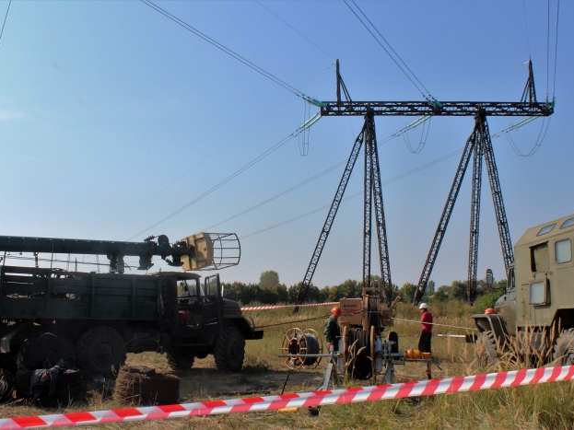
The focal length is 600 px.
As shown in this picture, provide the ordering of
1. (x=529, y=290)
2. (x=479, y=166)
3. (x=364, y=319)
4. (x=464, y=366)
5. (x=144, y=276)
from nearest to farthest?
(x=464, y=366)
(x=529, y=290)
(x=144, y=276)
(x=364, y=319)
(x=479, y=166)

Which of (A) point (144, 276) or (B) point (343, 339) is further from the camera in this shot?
(A) point (144, 276)

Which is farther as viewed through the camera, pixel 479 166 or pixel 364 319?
pixel 479 166

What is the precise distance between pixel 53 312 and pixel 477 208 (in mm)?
25669

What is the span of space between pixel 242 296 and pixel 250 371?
116 ft

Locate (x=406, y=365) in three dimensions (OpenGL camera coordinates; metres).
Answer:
(3.03, -3.80, -15.32)

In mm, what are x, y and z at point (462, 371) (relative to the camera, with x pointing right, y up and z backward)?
(2309, -2056, -7952)

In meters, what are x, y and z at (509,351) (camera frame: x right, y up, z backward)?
(2.90, -1.78, -7.90)

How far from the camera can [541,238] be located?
10.1 m

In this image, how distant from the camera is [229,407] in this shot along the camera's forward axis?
5.93 m

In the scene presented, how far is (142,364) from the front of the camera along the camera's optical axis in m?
15.3

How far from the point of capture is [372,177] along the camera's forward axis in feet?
102

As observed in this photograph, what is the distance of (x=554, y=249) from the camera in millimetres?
9702

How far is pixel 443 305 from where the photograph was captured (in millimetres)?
29310

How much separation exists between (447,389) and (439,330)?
18097mm

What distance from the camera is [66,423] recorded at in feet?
16.5

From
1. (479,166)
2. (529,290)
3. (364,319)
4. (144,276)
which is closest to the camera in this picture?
(529,290)

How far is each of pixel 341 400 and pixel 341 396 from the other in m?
0.07

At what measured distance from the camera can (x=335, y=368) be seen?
8.45 metres

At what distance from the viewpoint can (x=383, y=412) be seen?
711cm

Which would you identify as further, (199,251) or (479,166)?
(479,166)

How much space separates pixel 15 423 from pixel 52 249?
28.1 ft

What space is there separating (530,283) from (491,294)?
17.4m
